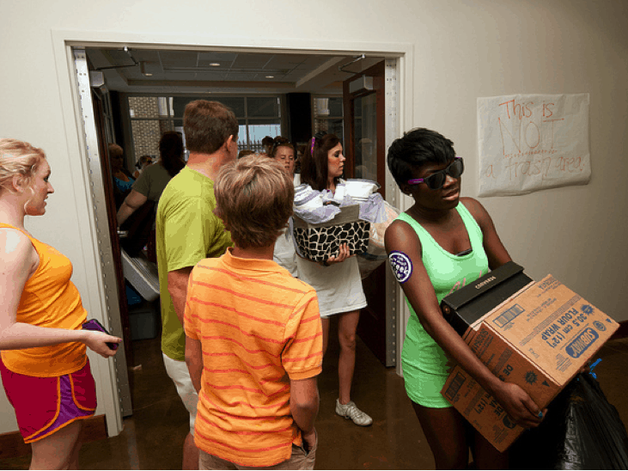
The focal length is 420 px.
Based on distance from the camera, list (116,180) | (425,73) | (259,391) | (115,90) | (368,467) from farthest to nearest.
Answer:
1. (115,90)
2. (116,180)
3. (425,73)
4. (368,467)
5. (259,391)

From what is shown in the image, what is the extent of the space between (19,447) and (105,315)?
81 centimetres

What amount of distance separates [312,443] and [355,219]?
1143mm

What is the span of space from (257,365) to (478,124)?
2.23 m

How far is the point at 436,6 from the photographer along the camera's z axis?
2.40m

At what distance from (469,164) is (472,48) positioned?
2.24 ft

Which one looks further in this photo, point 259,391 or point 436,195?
point 436,195

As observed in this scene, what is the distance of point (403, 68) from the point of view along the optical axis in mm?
2431

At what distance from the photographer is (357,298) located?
2314 millimetres

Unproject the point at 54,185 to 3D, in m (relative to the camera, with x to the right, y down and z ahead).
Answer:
(-1.24, -0.24, 2.03)

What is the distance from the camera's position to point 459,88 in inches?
99.8

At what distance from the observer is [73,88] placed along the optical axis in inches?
79.0

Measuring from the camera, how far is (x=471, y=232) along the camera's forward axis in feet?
4.40

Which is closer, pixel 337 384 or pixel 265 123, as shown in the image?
pixel 337 384

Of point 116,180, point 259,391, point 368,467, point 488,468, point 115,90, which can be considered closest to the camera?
point 259,391

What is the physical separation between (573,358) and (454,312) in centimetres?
31

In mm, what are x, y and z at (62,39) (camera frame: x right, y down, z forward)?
(-1140, -889, 1923)

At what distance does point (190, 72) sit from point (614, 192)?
7341 millimetres

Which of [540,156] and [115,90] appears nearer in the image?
[540,156]

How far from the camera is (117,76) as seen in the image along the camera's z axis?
7635 mm

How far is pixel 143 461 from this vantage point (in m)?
2.09

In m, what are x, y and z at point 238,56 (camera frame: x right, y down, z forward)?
(-1.20, -2.84, 6.72)

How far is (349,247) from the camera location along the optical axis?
79.8 inches
